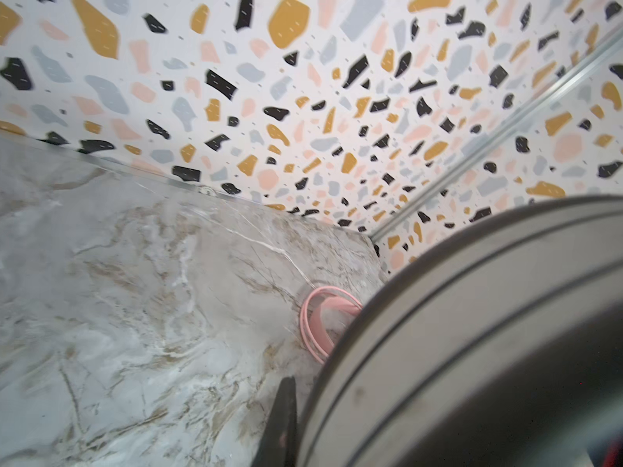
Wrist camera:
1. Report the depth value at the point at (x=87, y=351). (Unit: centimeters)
30.3 centimeters
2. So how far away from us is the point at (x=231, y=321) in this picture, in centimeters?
43.6 centimeters
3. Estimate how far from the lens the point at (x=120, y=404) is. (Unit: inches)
11.6 inches
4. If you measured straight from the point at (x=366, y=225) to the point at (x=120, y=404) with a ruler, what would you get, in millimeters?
797 millimeters
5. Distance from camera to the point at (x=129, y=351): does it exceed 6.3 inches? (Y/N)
Y
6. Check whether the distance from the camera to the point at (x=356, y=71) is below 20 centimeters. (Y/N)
N
